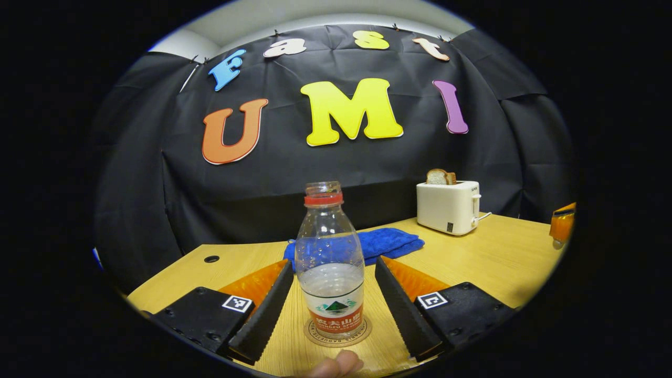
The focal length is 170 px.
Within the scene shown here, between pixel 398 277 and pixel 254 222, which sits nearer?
pixel 398 277

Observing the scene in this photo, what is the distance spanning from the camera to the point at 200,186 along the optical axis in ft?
1.579

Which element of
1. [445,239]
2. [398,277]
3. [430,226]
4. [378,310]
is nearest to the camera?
[398,277]

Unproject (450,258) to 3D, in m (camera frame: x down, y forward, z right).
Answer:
(0.154, 0.261, 0.239)

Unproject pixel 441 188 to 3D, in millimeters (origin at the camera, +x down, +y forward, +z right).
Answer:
(-14, 391, 291)

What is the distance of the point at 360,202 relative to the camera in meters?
0.538

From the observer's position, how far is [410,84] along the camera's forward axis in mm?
520

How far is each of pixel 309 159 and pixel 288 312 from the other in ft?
1.509

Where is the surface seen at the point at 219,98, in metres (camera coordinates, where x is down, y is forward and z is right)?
(-0.474, 0.495, -0.511)

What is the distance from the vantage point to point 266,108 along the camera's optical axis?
50.7 cm

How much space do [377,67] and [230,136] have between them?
0.676 m

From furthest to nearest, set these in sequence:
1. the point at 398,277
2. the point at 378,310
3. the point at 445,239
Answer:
the point at 445,239 > the point at 378,310 > the point at 398,277

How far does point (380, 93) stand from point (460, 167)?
0.449 m

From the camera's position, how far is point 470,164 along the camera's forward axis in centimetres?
51.0

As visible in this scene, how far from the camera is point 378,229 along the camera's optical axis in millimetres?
476

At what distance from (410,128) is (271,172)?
1.688 ft

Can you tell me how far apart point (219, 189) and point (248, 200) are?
12.7 centimetres

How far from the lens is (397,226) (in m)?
0.527

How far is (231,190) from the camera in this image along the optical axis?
497mm

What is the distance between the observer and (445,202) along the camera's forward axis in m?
0.380

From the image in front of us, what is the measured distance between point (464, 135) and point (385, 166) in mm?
424

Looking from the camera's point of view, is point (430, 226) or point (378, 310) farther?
point (430, 226)

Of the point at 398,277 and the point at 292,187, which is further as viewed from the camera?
the point at 292,187
